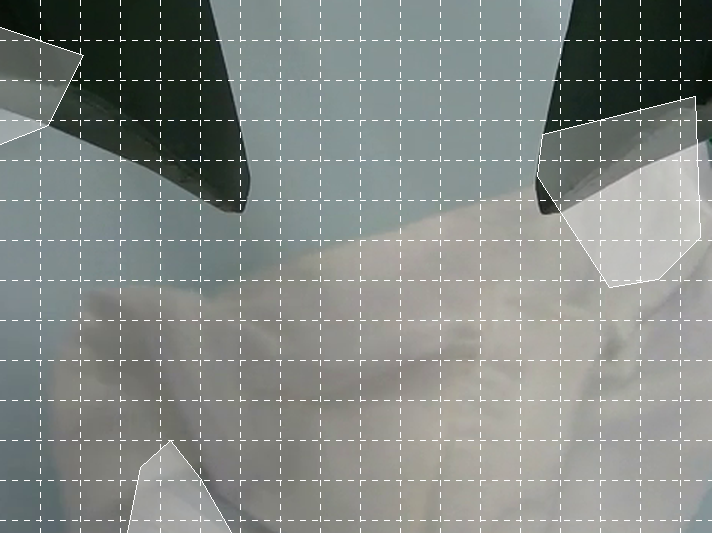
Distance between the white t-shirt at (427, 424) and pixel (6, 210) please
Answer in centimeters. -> 18.0
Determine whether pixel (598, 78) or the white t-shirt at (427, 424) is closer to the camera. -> pixel (598, 78)
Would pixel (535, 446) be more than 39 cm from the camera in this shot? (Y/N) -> N.
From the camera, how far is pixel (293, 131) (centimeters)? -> 29.0
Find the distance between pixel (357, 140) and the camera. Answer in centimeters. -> 31.1
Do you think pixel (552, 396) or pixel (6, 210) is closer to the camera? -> pixel (6, 210)
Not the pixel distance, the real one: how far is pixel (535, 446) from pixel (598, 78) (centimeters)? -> 22.1
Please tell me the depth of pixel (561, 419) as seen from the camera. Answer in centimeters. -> 30.2
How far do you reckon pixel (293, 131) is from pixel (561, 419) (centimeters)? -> 19.9
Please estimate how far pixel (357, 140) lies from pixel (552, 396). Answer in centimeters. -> 16.8
